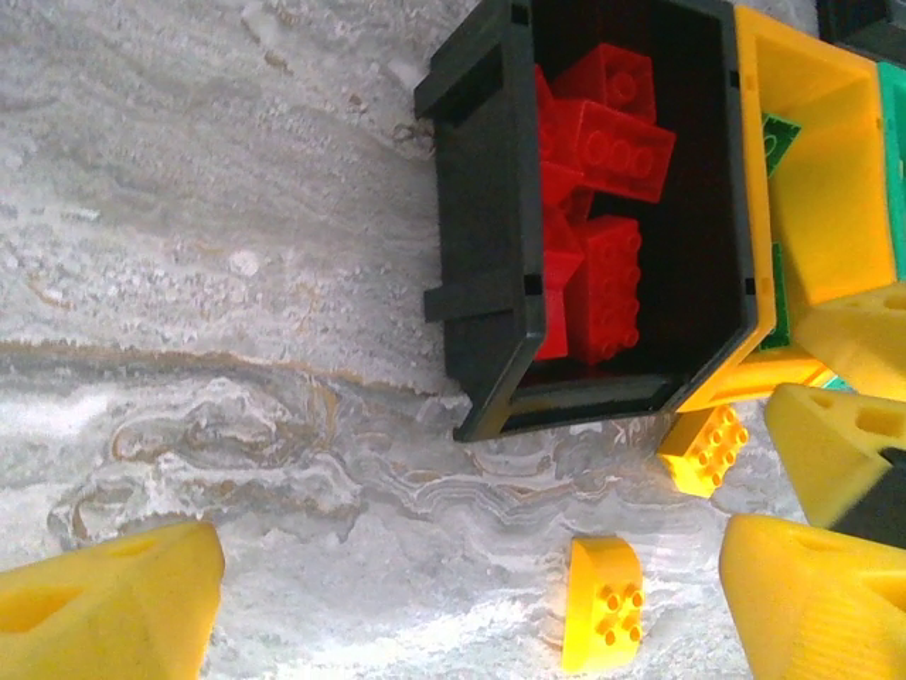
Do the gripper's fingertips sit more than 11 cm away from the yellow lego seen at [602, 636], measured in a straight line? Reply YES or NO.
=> YES
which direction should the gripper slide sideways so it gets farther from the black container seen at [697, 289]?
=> left
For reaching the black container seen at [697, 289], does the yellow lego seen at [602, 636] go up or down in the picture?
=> up
